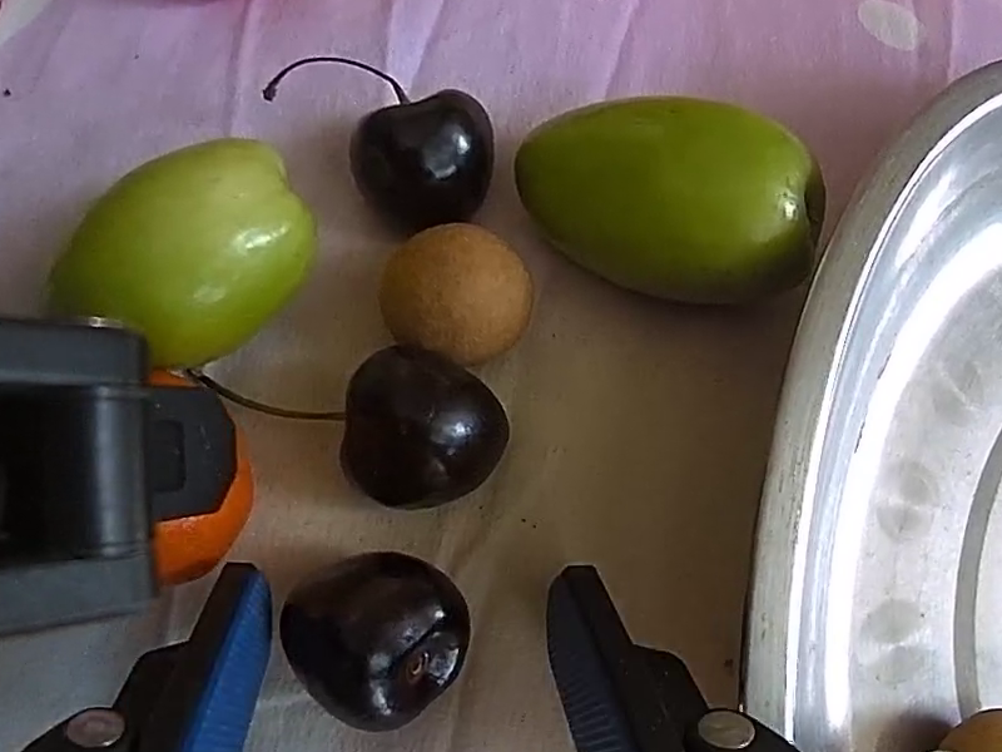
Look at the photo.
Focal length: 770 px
1. What's the minimum gripper opening that fits around the dark cherry (inches)?
about 1 inch
